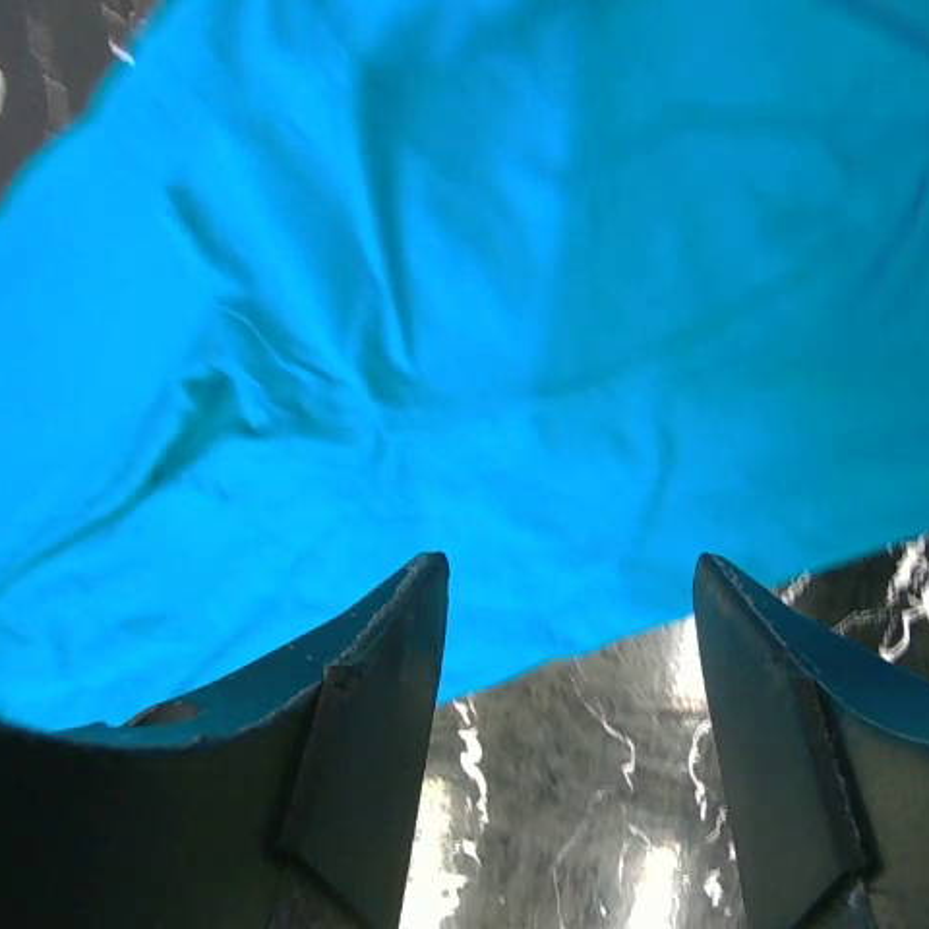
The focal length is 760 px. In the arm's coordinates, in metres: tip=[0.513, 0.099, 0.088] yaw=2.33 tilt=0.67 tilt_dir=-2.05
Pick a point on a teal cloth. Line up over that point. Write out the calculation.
Teal cloth: pixel (575, 299)
Going straight down, the gripper lands at: (635, 481)
Error right in the image ~ -0.016 m
Error up in the image ~ 0.051 m
Image right, in the arm's axes = (cos(yaw), sin(yaw)) = (cos(2.33), sin(2.33)) = (-0.688, 0.725)
Image up, in the arm's axes = (-sin(yaw), cos(yaw)) = (-0.725, -0.688)
Move = error right * image right + error up * image up = -0.016 * (-0.688, 0.725) + 0.051 * (-0.725, -0.688) = (-0.026, -0.047) m
New position = tip + move = (0.513, 0.099) + (-0.026, -0.047) = (0.487, 0.052) m
Length of the move = sqrt((-0.026)**2 + (-0.047)**2) = 0.054 m
Lined up before the move (within 0.02 m)? 0.054 >= 0.02, so no
